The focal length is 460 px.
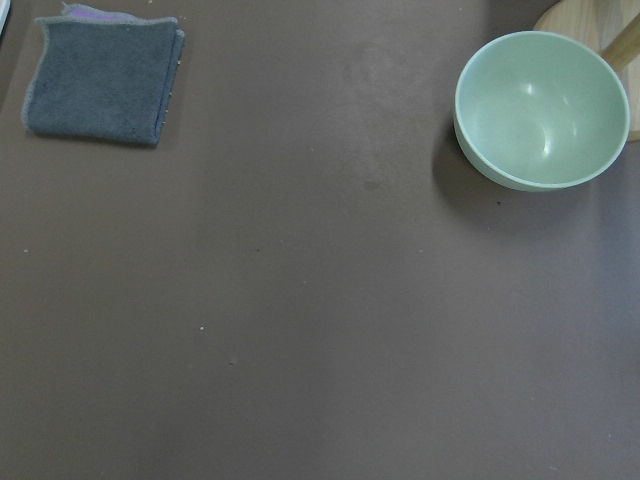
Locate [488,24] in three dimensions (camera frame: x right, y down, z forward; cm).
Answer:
(15.9, -20.4, 43.9)

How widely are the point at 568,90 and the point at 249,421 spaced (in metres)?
0.377

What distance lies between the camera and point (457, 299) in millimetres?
381

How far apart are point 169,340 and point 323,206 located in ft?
0.555

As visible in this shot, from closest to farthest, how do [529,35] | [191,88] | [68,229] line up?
[529,35]
[68,229]
[191,88]

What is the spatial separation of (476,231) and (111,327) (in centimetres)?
31.5

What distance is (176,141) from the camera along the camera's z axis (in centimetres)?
41.7

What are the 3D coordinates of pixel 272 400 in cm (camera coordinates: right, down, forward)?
(-3.8, 12.8, 36.5)

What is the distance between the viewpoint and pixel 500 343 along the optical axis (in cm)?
37.2

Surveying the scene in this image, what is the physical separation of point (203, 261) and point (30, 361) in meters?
0.160

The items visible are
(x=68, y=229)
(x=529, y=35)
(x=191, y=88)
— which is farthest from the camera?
(x=191, y=88)

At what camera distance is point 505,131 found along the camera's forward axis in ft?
1.321

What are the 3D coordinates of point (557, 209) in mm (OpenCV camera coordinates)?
(203, -25, 397)

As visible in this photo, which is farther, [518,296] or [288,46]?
[288,46]

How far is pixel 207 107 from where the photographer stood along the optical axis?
1.391ft

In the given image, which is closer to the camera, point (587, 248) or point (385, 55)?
point (587, 248)

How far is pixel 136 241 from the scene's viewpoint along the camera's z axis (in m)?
0.396

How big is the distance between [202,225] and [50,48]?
0.225 m

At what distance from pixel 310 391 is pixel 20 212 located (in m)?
0.295

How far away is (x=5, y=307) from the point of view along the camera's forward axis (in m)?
0.385

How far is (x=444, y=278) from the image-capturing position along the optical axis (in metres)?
0.385

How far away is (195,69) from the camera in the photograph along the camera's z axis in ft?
1.421
